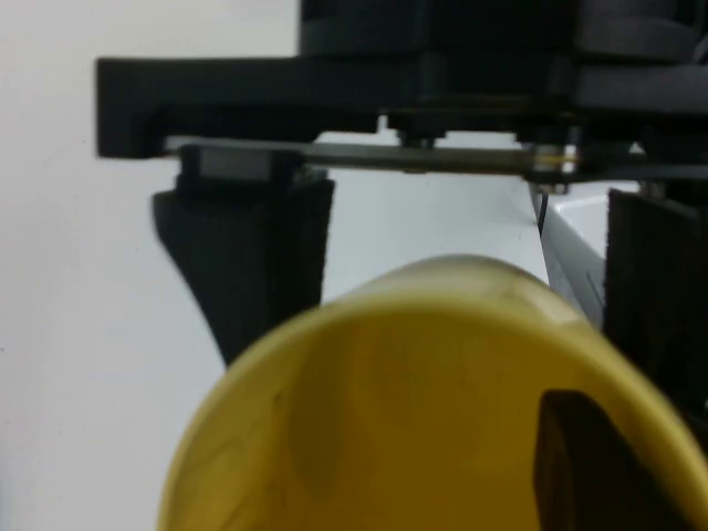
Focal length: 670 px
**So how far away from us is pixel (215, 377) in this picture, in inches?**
16.8 inches

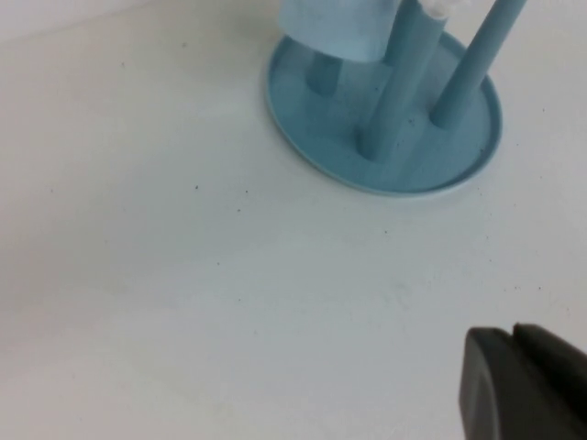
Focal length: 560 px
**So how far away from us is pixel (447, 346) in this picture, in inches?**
14.2 inches

